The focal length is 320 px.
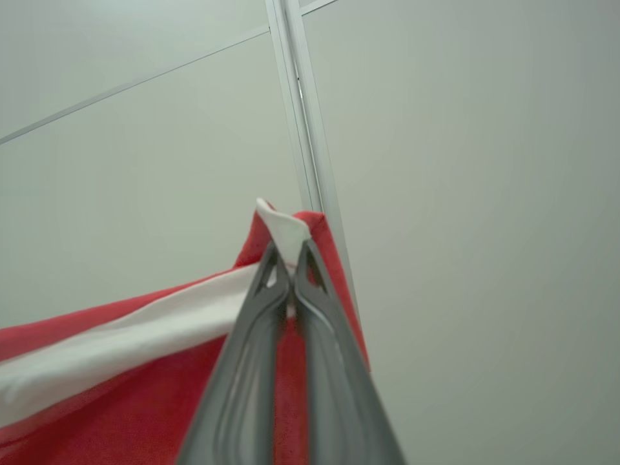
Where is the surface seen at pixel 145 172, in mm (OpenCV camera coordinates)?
(-417, -154, 782)

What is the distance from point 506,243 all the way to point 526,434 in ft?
1.05

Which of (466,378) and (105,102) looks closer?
(466,378)

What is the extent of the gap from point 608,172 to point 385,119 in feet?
1.21

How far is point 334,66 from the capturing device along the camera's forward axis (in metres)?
0.66

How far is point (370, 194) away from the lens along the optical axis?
2.048 ft

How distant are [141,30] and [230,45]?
0.29 meters

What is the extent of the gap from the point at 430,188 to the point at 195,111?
562 millimetres

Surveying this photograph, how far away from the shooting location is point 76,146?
85.6cm

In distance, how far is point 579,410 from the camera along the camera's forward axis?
19.95 inches

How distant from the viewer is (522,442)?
529 mm

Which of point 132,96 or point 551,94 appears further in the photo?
point 132,96

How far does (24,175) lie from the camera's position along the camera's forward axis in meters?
0.92

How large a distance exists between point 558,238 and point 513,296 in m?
0.12

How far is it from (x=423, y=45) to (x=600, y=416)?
0.70m

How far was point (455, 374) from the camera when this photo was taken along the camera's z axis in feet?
1.86

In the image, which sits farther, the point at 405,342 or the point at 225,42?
the point at 225,42

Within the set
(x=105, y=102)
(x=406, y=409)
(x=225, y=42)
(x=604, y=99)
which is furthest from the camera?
(x=105, y=102)

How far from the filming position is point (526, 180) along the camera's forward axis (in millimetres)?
542

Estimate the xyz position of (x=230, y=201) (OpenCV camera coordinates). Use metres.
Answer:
(-0.180, -0.072, 0.711)

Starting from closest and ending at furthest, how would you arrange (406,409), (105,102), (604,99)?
(604,99) → (406,409) → (105,102)

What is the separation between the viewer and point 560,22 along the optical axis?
494 millimetres

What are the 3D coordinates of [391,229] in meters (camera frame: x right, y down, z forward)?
(0.153, -0.007, 0.610)
